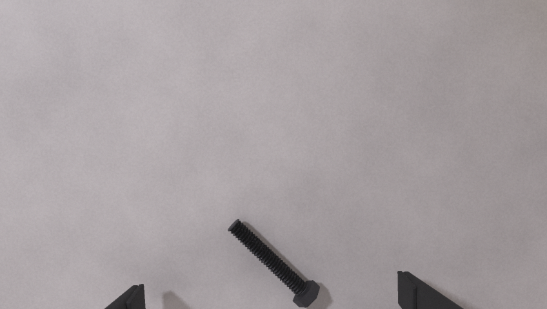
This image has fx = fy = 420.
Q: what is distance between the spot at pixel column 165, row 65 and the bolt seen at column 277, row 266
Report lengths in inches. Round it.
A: 3 inches
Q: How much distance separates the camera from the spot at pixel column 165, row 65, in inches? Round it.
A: 6 inches
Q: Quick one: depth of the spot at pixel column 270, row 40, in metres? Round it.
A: 0.15 metres
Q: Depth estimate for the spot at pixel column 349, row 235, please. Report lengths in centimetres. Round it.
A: 16 centimetres
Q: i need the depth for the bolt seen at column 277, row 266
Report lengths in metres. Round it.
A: 0.15 metres
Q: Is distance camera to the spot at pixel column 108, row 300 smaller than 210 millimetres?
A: Yes
